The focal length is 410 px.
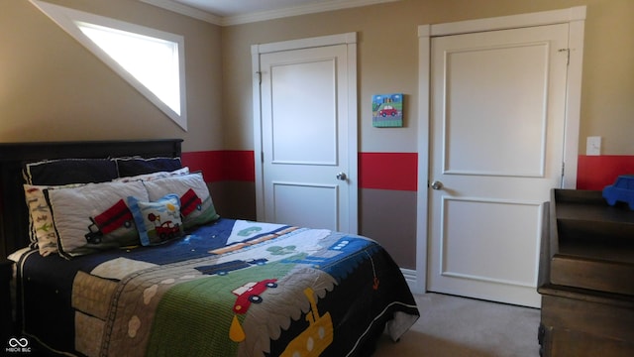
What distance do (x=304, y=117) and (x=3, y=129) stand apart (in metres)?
2.18

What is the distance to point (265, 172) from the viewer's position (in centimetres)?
395

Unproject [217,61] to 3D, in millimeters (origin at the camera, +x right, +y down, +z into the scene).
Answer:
(-968, -1132, 3982)

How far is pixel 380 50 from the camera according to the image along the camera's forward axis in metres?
3.35

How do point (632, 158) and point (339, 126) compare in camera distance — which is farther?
point (339, 126)

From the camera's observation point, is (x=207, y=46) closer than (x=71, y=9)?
No

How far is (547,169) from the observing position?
2898 millimetres

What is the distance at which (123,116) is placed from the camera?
3.10m

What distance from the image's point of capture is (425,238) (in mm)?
3324

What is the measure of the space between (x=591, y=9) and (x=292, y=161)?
2.50m

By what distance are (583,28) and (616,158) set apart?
2.89 feet

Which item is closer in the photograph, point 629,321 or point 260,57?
point 629,321

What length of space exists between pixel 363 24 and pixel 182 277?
2508 millimetres

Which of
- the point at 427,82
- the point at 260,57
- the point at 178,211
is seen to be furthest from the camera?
the point at 260,57

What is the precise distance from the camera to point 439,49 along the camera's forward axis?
3.14 metres

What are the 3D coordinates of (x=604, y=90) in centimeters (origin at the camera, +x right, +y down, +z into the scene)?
(189, -58, 270)

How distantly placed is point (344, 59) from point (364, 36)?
243 millimetres

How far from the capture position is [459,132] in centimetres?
316

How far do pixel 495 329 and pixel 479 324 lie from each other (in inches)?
4.2

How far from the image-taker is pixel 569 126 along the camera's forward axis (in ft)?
9.16

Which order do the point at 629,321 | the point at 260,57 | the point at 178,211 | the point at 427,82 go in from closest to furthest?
1. the point at 629,321
2. the point at 178,211
3. the point at 427,82
4. the point at 260,57

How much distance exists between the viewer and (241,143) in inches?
160

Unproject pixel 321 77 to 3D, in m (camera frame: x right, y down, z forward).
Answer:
(0.04, -0.88, 3.59)
